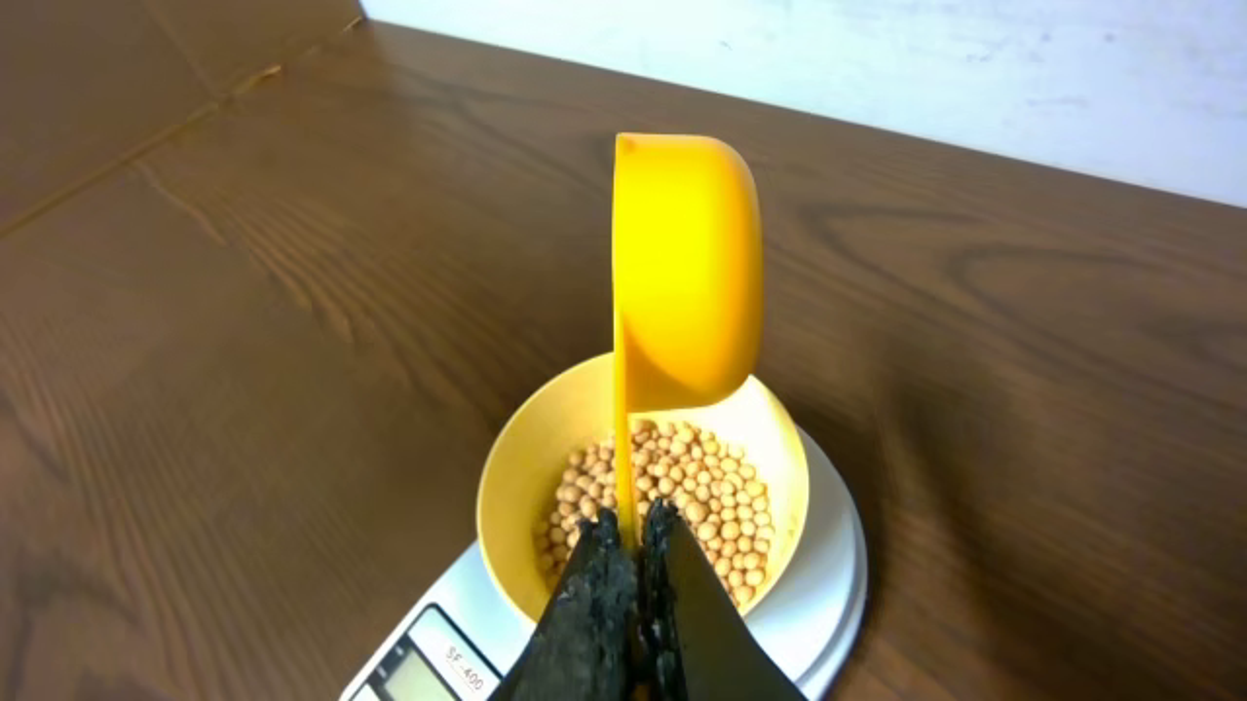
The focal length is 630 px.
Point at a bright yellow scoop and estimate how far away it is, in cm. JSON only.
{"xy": [686, 195], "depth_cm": 10.6}
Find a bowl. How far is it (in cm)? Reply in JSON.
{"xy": [566, 419], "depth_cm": 26.9}
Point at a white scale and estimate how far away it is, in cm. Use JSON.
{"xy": [453, 649], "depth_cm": 26.3}
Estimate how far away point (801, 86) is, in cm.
47.4
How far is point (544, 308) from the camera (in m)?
0.41
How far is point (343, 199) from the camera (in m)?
0.55
